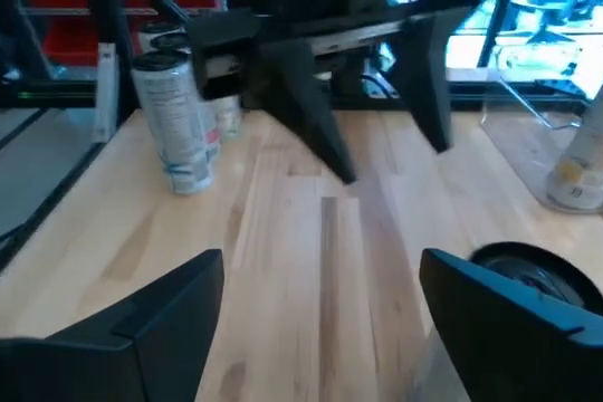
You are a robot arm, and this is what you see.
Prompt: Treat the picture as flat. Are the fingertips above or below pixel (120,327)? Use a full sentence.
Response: The fingertips appear above pixel (120,327) in the picture.

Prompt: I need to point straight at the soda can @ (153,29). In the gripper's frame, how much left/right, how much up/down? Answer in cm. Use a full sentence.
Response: Aligning the claw with the soda can @ (153,29) in the end effector's frame takes 18.0 cm to the left and 9.8 cm up.

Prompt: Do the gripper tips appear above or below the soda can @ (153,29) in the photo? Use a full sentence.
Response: In the photo, the gripper tips are below the soda can @ (153,29).

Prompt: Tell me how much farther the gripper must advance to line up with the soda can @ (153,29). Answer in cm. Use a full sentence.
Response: The approach depth from the fingertips to the soda can @ (153,29) is about 38.4 cm.

